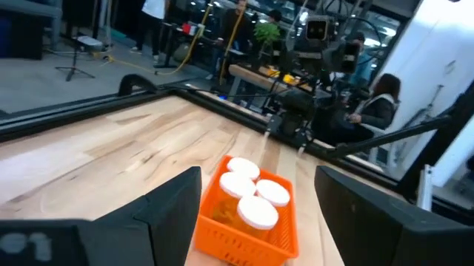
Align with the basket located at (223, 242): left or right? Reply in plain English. The answer is left.
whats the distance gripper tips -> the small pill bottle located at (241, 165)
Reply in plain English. The small pill bottle located at (241, 165) is 224 mm away.
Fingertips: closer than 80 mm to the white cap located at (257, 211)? no
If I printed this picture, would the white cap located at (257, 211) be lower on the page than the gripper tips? Yes.
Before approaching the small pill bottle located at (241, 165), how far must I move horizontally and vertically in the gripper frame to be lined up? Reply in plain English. Aligning the claw with the small pill bottle located at (241, 165) in the end effector's frame takes 8 mm left and 98 mm down.
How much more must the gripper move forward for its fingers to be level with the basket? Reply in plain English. I'd say 96 mm.
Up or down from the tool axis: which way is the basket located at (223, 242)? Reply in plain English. In the tool frame, the vertical direction toward the basket located at (223, 242) is down.
